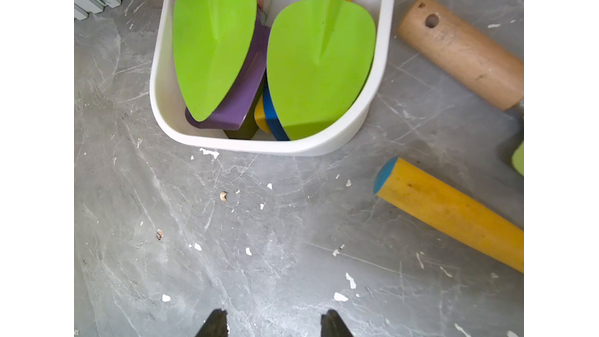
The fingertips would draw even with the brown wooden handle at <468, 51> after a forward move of 9.3 cm.
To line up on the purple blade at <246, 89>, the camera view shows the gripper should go up.
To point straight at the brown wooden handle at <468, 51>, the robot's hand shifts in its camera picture up.
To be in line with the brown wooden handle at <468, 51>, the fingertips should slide 11.4 cm right.
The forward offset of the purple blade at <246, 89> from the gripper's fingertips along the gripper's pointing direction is 12.4 cm.
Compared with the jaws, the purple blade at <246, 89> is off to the left.
